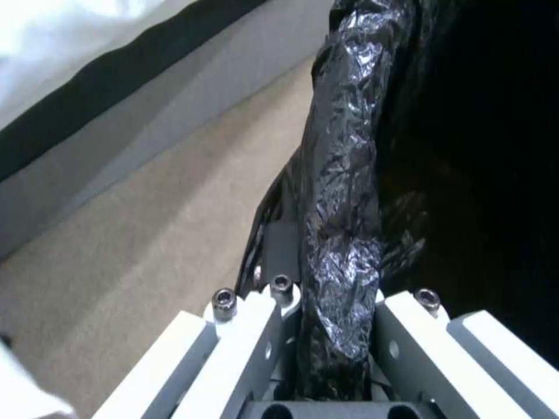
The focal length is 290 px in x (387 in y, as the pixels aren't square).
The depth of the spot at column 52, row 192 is 18.0 inches.
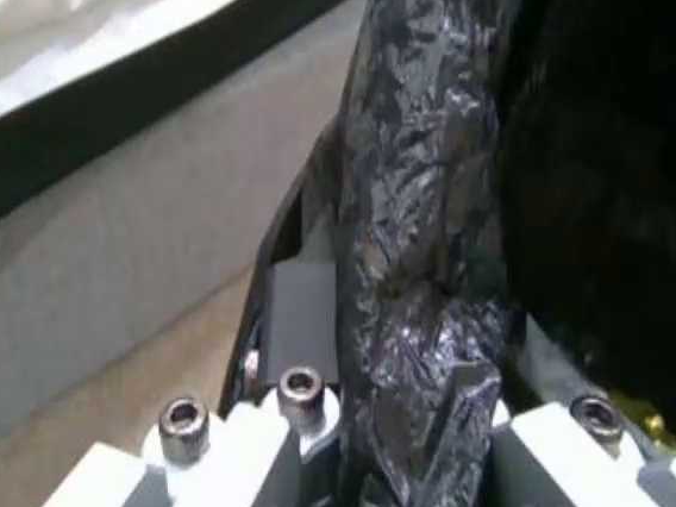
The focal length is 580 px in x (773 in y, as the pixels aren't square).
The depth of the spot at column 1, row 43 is 11.8 inches.
